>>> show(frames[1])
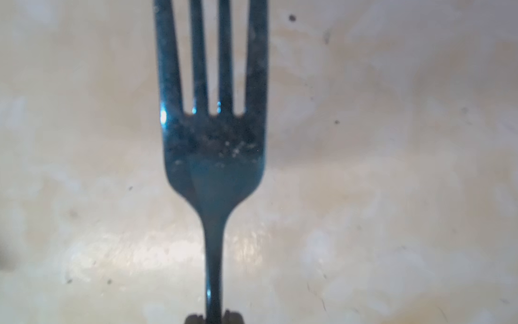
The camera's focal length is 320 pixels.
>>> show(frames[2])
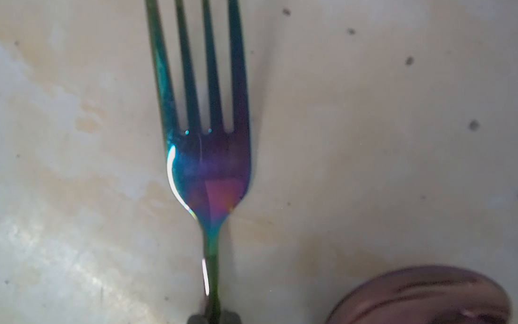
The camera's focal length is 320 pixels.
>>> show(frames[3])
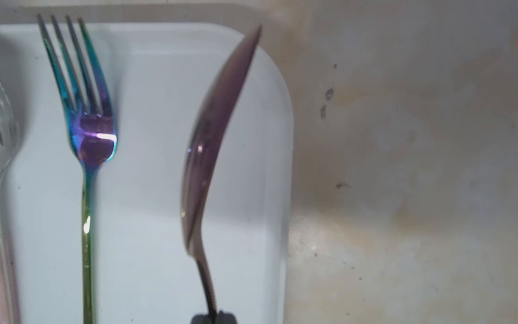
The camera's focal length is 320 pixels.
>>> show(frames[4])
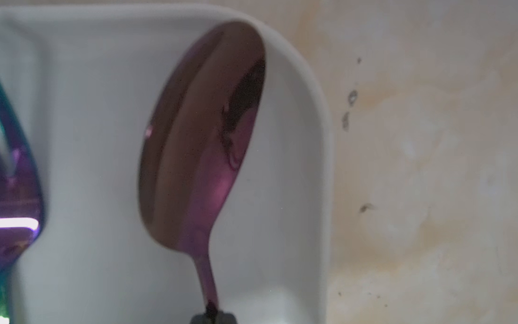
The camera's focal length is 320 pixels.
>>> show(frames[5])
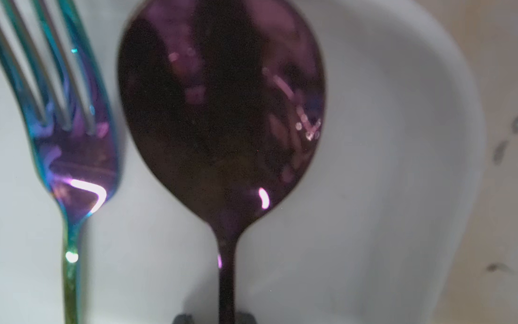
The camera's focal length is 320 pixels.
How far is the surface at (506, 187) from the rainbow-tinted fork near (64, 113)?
Roughly 10.1 centimeters.
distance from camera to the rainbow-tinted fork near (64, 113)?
Roughly 6.6 centimeters.
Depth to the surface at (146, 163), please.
Roughly 7.0 centimeters.
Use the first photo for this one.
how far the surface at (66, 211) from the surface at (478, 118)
Roughly 17.0 centimeters.
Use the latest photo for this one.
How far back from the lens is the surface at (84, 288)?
Roughly 8.9 centimeters.
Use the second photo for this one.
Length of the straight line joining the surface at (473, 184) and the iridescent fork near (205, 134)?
Roughly 7.4 centimeters.
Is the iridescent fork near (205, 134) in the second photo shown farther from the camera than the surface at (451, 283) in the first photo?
No.
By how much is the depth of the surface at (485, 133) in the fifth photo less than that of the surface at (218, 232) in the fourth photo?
2.3 centimeters.
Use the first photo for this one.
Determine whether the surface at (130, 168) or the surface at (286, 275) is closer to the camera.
The surface at (130, 168).
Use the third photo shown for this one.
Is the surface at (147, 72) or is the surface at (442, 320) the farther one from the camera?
The surface at (442, 320).
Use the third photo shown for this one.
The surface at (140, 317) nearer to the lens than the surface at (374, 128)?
No.
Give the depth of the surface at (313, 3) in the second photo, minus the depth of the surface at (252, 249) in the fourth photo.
-2.2 centimeters.
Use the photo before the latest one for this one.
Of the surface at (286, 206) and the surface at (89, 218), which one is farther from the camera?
The surface at (286, 206).
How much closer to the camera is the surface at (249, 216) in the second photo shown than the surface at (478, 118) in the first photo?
3.6 centimeters.
